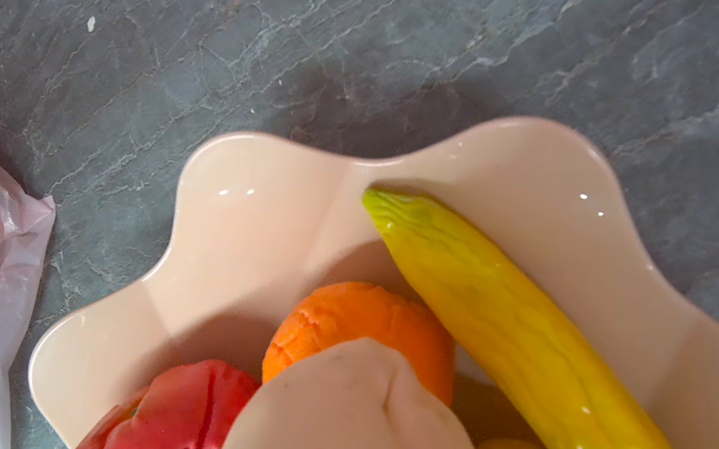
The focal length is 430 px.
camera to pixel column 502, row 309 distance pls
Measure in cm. 11.5 cm
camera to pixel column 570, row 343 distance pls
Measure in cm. 11.3 cm
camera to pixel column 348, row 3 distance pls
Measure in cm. 20.4 cm
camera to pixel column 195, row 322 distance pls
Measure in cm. 16.3 cm
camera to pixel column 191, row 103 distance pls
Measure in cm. 21.9 cm
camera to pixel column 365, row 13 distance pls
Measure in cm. 20.1 cm
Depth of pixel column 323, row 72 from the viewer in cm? 20.3 cm
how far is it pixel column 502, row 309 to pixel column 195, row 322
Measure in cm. 11.4 cm
